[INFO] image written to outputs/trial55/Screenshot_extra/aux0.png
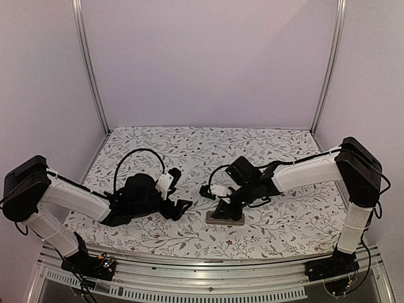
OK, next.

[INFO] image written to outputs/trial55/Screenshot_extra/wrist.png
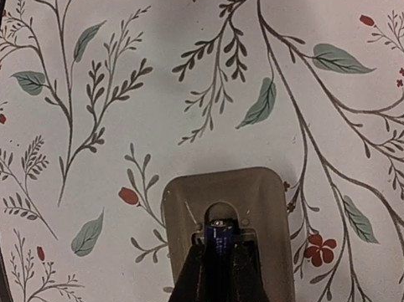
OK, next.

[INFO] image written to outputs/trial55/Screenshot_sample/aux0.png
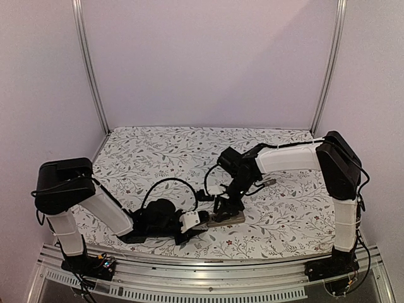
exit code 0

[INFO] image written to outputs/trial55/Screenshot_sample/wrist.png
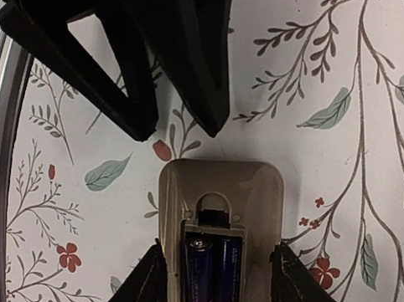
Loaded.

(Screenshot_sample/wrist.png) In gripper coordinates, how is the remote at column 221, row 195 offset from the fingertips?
0.1 cm to the right, 1.8 cm up and 1.3 cm forward
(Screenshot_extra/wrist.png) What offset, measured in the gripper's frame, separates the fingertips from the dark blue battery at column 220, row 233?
0.1 cm to the right, 1.4 cm up and 0.0 cm back
